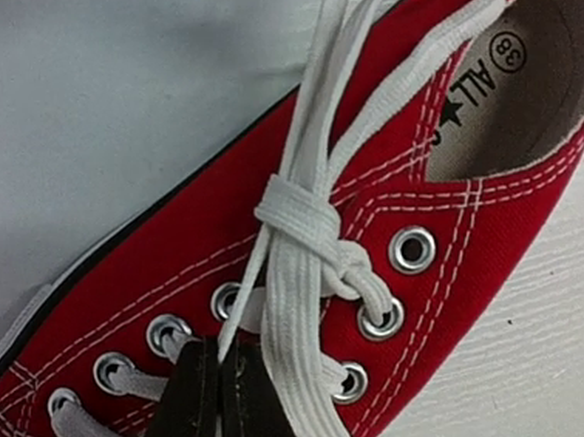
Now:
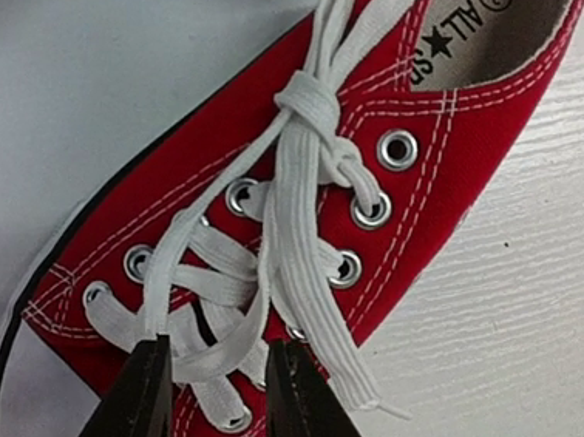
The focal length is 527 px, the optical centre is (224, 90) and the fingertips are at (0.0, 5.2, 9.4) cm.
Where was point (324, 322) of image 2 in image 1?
out of view
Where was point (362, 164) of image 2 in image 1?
[371, 270]
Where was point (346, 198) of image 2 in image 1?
[353, 307]
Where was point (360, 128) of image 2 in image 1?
[370, 227]
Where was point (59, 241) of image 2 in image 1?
[19, 336]
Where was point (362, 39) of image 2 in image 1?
[371, 123]
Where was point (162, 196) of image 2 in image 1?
[137, 299]
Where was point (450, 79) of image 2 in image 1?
[460, 151]
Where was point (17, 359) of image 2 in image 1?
out of view
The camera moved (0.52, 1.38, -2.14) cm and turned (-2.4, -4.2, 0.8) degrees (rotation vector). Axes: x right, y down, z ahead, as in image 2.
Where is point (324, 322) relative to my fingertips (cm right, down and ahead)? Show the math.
Match in image 1: out of view, so can't triangulate
Estimated depth: about 11.0 cm
Right of the camera: about 2.3 cm
Down from the camera: about 5.3 cm
From the fingertips = (right, down, depth) - fingertips = (2.3, 5.3, 11.0) - (0.0, 5.2, 9.4) = (2.3, 0.1, 1.6) cm
Would the fingertips close on that exact spot? maybe
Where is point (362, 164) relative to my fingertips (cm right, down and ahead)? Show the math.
Match in image 1: (371, 270)
Lens distortion: too large to triangulate
Estimated depth: about 12.0 cm
Right of the camera = (x - centre x) * depth / focal length = (362 - 224) * 12.0 / 527 = 3.1 cm
Down from the camera = (y - centre y) * depth / focal length = (164 - 90) * 12.0 / 527 = 1.7 cm
From the fingertips = (right, down, depth) - fingertips = (3.1, 1.7, 12.0) - (0.0, 5.2, 9.4) = (3.1, -3.5, 2.6) cm
Would the fingertips close on that exact spot? no
